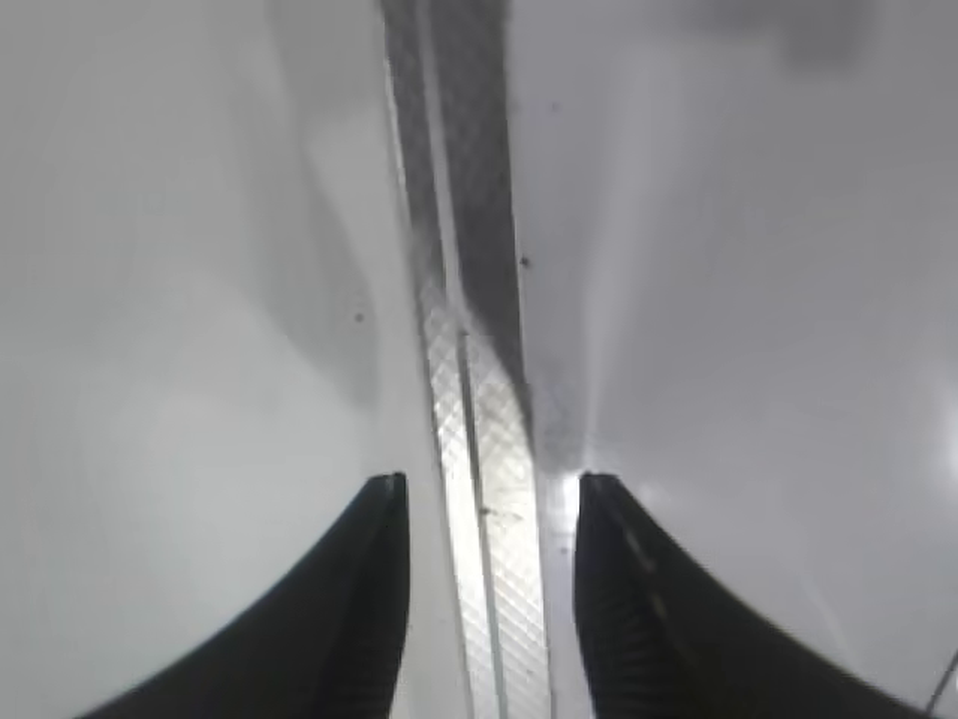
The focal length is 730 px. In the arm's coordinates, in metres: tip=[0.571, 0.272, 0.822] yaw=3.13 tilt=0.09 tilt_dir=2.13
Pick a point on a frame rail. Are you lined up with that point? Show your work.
Frame rail: pixel (479, 376)
Where the gripper would land: (487, 462)
Offset right in the image ≈ -0.001 m
Offset up in the image ≈ 0.019 m
Image right, in the arm's axes = (cos(yaw), sin(yaw)) = (cos(3.13), sin(3.13)) = (-1.000, 0.012)
Image up, in the arm's axes = (-sin(yaw), cos(yaw)) = (-0.012, -1.000)
Move = offset right × image right + offset up × image up = -0.001 × (-1.000, 0.012) + 0.019 × (-0.012, -1.000) = (0.001, -0.019) m
Goal = tip + move = (0.571, 0.272) + (0.001, -0.019) = (0.572, 0.253) m
Distance to move = √(0.001² + (-0.019)²) = 0.019 m
Lined up (within 0.02 m)? 0.019 < 0.02, so yes
